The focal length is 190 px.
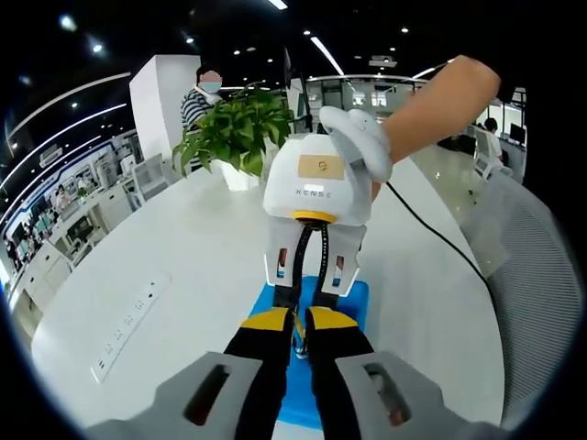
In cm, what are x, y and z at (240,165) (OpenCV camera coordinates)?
(-16.1, -15.7, 52.1)

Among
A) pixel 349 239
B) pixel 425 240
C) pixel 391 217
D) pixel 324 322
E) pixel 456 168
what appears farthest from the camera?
pixel 456 168

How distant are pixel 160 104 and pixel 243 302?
3.141m

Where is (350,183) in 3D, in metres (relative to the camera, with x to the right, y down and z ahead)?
(0.029, -0.020, 0.100)

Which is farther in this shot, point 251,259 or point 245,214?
point 245,214

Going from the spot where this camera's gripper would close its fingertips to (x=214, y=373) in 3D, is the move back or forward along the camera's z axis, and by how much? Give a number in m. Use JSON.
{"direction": "back", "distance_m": 0.071}

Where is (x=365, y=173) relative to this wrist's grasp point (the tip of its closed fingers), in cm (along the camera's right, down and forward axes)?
(4.1, -8.9, 0.2)

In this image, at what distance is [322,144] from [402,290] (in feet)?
0.790

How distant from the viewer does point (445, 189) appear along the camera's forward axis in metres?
2.106

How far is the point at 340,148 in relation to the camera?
105mm

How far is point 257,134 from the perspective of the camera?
503mm

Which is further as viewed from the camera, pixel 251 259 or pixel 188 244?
pixel 188 244

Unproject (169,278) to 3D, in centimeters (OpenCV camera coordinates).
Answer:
(-25.7, 11.6, 31.5)

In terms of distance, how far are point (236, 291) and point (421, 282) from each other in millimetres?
290

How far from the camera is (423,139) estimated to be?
0.555ft

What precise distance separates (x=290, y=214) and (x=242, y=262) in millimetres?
253

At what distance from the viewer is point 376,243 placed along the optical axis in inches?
13.10

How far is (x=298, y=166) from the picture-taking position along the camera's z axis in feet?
0.342

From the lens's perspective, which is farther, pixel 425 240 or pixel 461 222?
pixel 461 222

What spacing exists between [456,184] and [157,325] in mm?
3374

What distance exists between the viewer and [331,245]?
0.528 feet

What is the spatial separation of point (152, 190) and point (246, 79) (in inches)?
176.58

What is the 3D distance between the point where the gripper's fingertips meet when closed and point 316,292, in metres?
0.046

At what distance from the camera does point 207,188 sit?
71.9cm

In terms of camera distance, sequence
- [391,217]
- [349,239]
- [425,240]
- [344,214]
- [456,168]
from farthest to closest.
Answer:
[456,168] → [391,217] → [425,240] → [349,239] → [344,214]

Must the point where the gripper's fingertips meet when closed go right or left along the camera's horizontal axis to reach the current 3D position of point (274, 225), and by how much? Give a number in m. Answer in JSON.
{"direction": "left", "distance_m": 0.023}

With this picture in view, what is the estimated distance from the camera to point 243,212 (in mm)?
501
